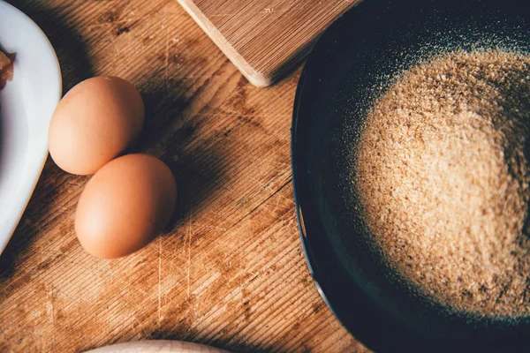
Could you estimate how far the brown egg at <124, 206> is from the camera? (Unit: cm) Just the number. 25.9
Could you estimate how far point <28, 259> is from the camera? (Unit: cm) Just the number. 30.0
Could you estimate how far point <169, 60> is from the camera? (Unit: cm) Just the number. 30.9
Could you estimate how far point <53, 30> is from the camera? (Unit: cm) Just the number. 31.9
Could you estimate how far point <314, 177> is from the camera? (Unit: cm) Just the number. 25.0
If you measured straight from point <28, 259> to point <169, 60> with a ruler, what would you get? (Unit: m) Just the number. 0.135
